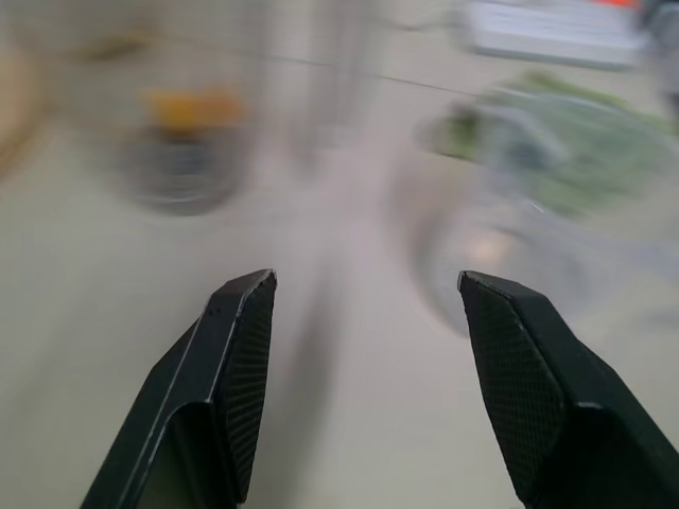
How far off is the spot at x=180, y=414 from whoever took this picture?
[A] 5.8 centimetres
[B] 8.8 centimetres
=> A
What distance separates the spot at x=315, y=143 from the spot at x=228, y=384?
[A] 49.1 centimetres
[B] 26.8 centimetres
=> B
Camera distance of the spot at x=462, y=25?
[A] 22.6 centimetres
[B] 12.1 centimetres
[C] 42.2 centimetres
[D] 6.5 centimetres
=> C
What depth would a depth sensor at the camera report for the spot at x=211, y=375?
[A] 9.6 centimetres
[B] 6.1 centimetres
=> B
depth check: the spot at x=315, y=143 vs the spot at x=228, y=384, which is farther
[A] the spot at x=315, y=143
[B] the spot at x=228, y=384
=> A
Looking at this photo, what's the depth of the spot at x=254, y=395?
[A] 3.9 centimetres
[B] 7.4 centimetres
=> B
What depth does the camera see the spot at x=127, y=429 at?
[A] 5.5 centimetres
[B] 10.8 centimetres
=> A
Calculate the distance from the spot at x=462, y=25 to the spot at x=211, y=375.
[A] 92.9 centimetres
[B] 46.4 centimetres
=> B
